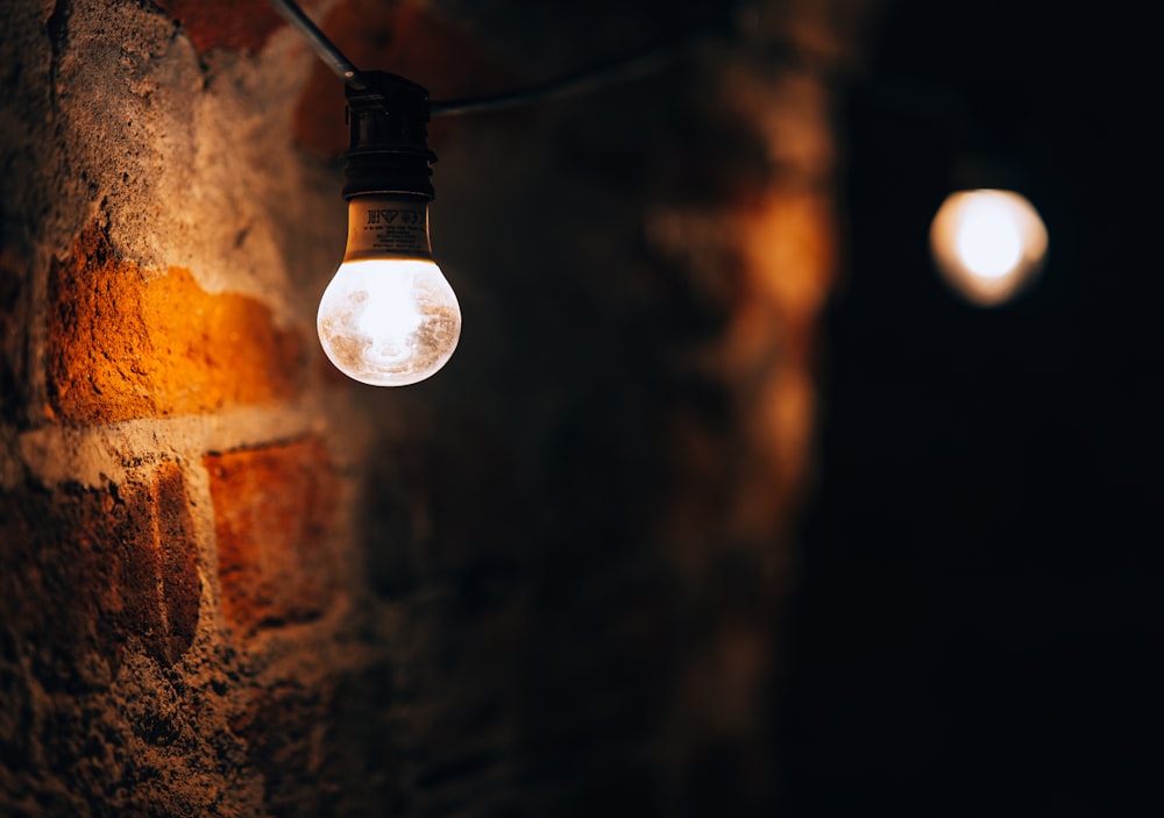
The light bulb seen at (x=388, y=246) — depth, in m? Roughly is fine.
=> 0.40 meters
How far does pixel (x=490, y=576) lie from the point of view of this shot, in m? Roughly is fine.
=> 0.57 meters
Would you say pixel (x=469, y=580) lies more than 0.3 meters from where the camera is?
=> yep
